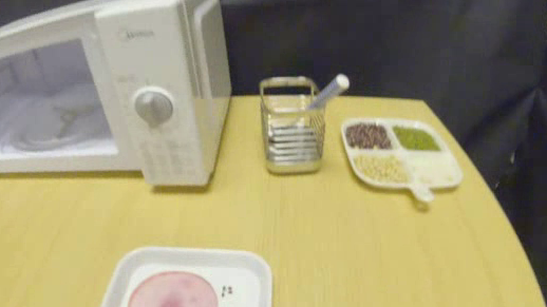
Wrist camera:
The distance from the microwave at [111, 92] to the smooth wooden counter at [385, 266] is 35.9 cm.
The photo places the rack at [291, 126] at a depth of 43.8 cm.
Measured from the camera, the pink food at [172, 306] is 26.0 cm away.
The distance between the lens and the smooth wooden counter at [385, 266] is 31.0 cm.
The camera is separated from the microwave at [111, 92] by 34.2 cm.
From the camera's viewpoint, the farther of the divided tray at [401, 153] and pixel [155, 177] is the divided tray at [401, 153].
